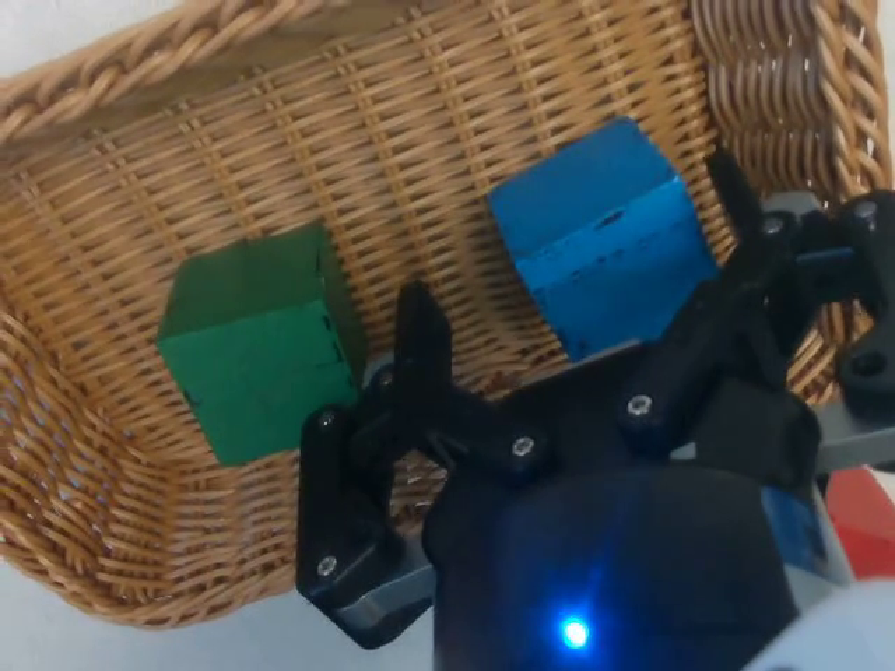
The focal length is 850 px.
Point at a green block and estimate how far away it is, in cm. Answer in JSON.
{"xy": [260, 343], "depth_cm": 24.4}
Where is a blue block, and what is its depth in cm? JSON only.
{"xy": [602, 245], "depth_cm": 23.7}
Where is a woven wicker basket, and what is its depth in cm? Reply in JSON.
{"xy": [126, 462], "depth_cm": 32.2}
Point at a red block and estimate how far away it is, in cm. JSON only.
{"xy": [860, 517], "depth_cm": 33.8}
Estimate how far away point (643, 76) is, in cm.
26.8
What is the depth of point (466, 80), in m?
0.264
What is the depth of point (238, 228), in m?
0.281
